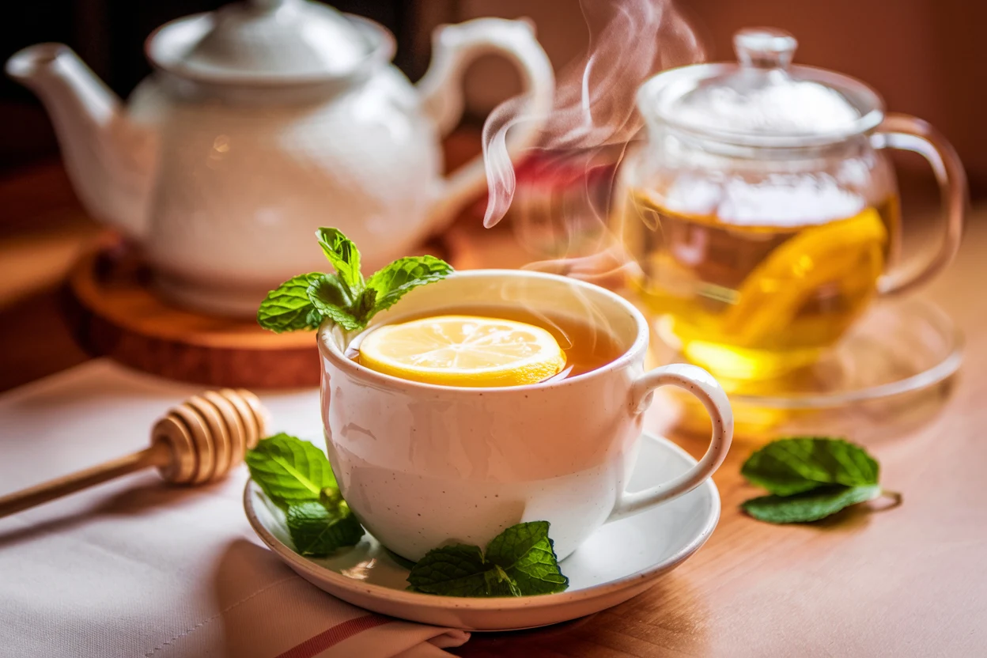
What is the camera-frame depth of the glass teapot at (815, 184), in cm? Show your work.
Edges: (773, 30), (773, 377)
Physical size across the line of sight: about 12.6 cm
Size in the image = 377 - 30 = 347 px
Focal length: about 2170 px
Depth = focal length * physical size / size in the image = 2170 * 12.6 / 347 = 78.8 cm
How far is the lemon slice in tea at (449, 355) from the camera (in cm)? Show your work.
Edges: (358, 350), (563, 352)
Physical size across the line of sight: about 6.3 cm
Size in the image = sqrt((563 - 358)^2 + (352 - 350)^2) = 205 px
Depth = focal length * physical size / size in the image = 2170 * 6.3 / 205 = 66.7 cm
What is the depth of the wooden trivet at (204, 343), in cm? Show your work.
Edges: (69, 272), (315, 385)
Physical size across the line of sight: about 10.2 cm
Size in the image = sqrt((315 - 69)^2 + (385 - 272)^2) = 271 px
Depth = focal length * physical size / size in the image = 2170 * 10.2 / 271 = 81.7 cm
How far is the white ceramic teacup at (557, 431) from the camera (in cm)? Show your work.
Edges: (320, 413), (732, 413)
Physical size across the line of sight: about 12.3 cm
Size in the image = 732 - 320 = 412 px
Depth = focal length * physical size / size in the image = 2170 * 12.3 / 412 = 64.8 cm
